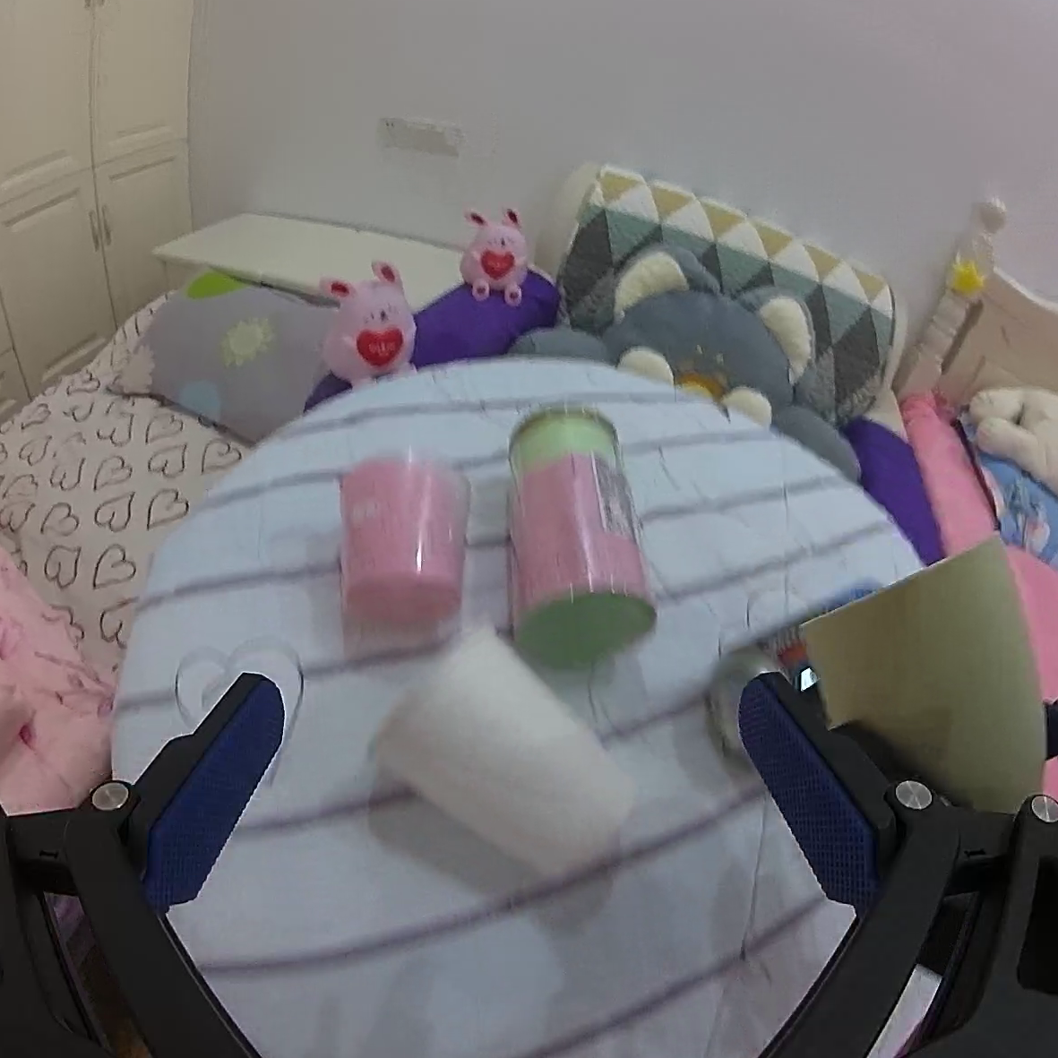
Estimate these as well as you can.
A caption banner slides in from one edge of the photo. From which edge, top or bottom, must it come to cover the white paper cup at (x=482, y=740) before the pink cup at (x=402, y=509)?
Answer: bottom
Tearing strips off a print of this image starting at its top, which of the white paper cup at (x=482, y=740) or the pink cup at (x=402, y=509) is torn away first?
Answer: the pink cup
